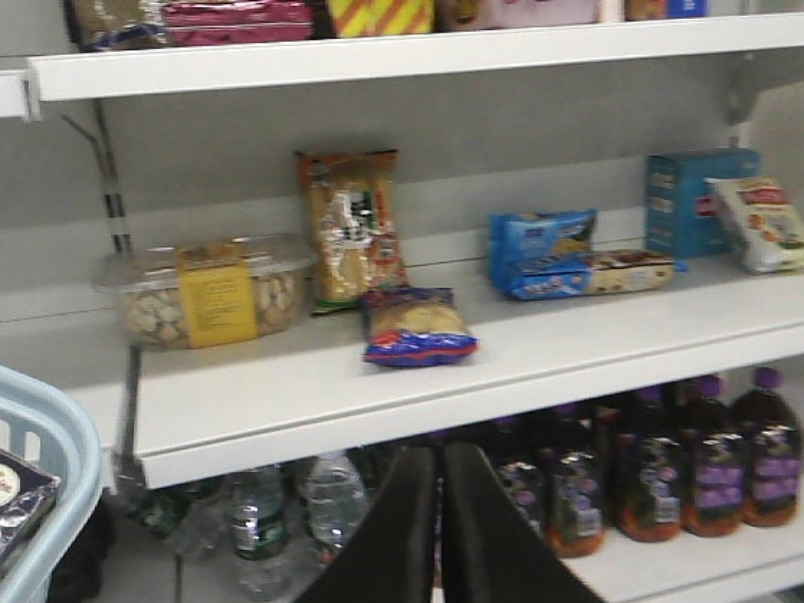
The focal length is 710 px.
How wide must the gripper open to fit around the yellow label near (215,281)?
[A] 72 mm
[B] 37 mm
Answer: [A] 72 mm
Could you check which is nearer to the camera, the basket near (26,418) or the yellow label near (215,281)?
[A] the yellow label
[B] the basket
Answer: [B] the basket
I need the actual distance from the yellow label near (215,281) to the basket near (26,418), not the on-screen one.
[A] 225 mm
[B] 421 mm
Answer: [B] 421 mm
